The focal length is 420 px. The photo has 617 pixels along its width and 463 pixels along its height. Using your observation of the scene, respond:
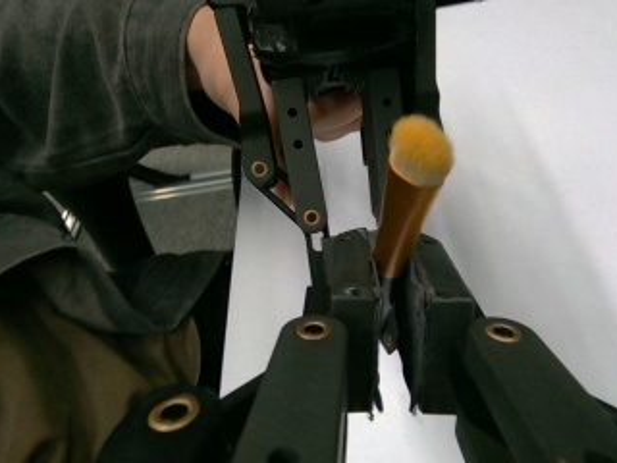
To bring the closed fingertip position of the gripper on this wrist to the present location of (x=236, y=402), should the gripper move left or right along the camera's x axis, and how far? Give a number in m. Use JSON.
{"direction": "left", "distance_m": 0.029}

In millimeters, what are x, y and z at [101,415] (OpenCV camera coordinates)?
(-142, 127, 296)

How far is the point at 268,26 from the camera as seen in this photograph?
13.0cm

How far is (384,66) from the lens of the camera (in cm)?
13.6

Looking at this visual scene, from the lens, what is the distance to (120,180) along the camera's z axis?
1.519ft

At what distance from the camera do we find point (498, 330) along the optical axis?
7.1 centimetres

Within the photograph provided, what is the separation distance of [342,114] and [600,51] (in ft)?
0.969

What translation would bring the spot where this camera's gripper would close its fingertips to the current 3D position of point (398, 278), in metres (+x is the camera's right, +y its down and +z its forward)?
(0.003, 0.002, -0.015)

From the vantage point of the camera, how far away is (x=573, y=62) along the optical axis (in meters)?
0.331

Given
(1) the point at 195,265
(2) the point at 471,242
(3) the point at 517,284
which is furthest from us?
(1) the point at 195,265

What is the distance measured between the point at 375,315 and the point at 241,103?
3.59 inches

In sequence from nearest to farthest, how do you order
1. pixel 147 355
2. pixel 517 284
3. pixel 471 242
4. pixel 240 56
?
pixel 240 56, pixel 517 284, pixel 471 242, pixel 147 355

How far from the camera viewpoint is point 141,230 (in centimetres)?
50.5

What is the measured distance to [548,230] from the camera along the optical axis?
0.803 ft

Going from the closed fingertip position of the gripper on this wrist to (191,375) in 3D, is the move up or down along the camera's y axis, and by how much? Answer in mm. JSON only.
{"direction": "down", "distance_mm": 101}

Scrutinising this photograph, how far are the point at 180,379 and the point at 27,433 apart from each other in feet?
0.310

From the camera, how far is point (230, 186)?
3.995 ft

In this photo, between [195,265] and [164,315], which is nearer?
[164,315]

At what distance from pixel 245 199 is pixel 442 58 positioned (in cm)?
22.3

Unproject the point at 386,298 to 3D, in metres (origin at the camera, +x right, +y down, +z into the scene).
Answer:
(0.019, 0.016, 0.100)

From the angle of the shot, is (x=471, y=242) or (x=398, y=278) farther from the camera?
(x=471, y=242)

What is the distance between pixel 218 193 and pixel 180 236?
16.1cm

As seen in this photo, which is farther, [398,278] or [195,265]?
[195,265]

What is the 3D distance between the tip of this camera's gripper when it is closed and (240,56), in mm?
80

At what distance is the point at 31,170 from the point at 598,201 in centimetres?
37.6

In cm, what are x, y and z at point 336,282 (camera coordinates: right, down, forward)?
(0.6, 1.0, 8.5)

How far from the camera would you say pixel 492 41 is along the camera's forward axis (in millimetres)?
374
